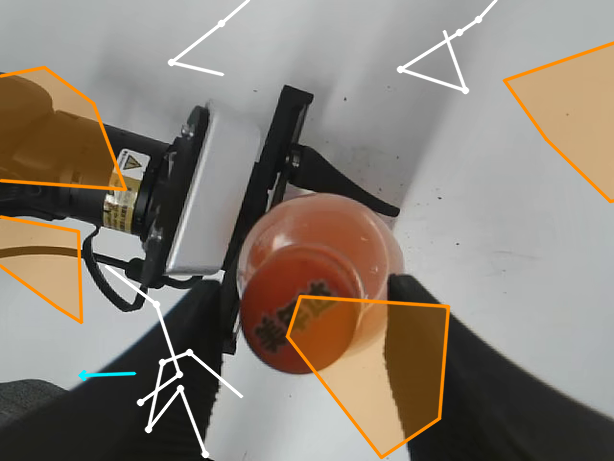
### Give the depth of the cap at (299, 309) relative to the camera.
10.8 cm

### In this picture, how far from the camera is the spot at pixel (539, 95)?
31.5 cm

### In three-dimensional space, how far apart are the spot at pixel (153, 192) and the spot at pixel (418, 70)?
19.9 cm

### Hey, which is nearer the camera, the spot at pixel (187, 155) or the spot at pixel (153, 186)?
the spot at pixel (187, 155)

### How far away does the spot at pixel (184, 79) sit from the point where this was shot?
35.9 cm

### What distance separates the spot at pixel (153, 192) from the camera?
24.0 cm

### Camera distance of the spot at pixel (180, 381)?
8.6 cm

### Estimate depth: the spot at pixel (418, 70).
32.8 cm

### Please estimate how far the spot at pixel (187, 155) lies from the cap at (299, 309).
10.2 cm

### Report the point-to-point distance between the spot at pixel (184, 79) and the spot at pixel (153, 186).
14.8 cm

